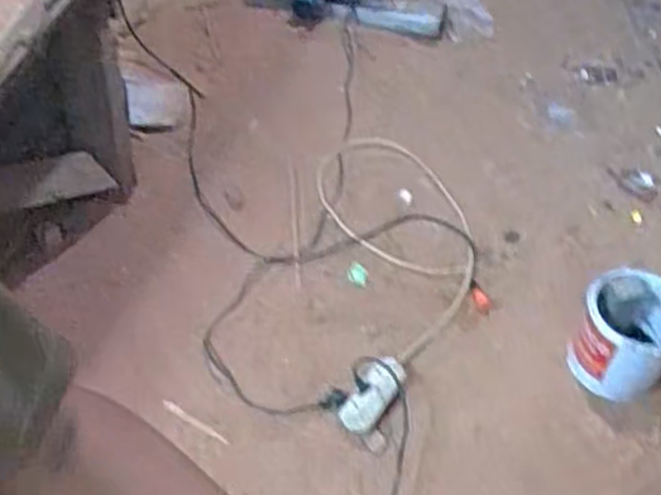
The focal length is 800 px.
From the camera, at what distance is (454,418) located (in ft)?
5.167

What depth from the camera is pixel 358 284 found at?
1770 millimetres

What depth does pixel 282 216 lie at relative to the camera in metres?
1.871

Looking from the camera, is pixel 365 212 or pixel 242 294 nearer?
pixel 242 294

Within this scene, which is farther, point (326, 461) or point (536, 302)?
point (536, 302)

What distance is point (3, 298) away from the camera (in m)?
0.345

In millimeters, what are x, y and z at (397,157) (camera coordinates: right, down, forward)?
(166, -227, 2018)

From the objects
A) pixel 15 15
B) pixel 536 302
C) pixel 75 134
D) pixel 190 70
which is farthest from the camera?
pixel 190 70

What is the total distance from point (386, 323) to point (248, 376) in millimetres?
322

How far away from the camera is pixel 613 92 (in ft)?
7.747

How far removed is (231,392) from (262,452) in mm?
139

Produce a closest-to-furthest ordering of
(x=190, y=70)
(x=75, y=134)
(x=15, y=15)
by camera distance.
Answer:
(x=15, y=15)
(x=75, y=134)
(x=190, y=70)

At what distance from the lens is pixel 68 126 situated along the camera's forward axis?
1593 mm

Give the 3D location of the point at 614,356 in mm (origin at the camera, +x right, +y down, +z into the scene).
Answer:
(542, 208, 1599)

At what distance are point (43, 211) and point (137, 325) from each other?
12.51 inches

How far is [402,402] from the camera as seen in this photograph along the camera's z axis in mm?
1564

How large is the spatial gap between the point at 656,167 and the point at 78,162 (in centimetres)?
143.9

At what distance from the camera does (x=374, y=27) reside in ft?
7.672

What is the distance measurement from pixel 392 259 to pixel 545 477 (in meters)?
0.560

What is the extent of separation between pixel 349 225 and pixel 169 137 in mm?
510

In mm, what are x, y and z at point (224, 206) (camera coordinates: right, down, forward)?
(-254, -98, 1894)

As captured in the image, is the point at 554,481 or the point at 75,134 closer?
the point at 554,481

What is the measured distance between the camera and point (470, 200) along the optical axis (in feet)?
6.540
